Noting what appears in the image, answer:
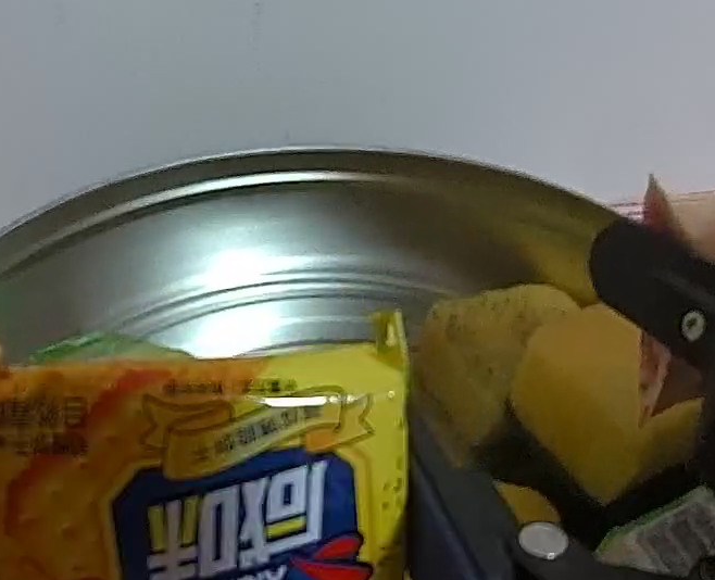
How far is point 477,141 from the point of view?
33.2cm

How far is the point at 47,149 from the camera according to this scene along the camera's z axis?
261 millimetres

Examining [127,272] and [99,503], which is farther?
[127,272]

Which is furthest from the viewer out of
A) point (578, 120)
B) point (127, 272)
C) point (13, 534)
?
point (578, 120)

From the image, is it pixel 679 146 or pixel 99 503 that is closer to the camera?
pixel 99 503

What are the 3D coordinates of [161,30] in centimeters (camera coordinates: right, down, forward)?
(-7.6, -10.5, 24.5)

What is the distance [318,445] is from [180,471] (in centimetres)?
2.0

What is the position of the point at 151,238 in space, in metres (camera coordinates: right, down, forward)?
(-0.074, -0.018, 0.230)

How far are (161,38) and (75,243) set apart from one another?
0.095 meters

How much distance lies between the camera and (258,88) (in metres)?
0.275

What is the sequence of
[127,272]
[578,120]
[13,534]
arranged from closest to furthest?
1. [13,534]
2. [127,272]
3. [578,120]

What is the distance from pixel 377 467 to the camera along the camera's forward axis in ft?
0.308

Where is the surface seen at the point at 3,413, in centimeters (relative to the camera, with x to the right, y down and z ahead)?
(-4.9, 1.9, 8.4)

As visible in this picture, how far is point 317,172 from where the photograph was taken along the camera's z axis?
0.823ft

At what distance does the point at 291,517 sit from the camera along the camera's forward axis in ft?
0.302

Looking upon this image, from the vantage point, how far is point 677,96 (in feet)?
1.178

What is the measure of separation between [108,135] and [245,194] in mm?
75

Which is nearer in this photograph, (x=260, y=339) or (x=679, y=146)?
(x=260, y=339)

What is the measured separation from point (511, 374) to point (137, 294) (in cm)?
13.1

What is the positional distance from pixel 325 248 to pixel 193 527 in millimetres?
173

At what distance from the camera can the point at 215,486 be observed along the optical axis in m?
0.090

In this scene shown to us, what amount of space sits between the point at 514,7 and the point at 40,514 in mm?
289

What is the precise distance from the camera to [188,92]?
0.266 m
